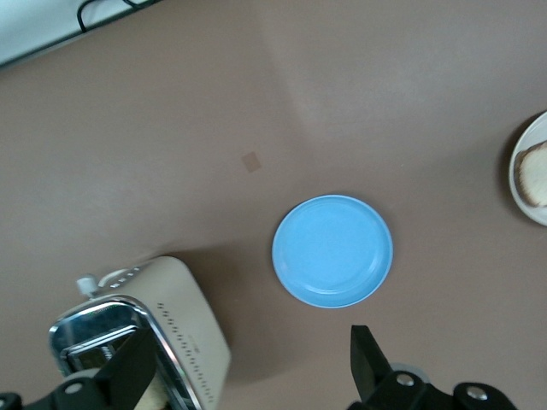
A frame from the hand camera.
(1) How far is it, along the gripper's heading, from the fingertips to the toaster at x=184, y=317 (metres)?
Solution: Approx. 0.318 metres.
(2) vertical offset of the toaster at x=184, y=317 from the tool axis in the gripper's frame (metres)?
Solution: Down 0.128 metres.
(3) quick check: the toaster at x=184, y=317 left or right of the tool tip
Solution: Left.
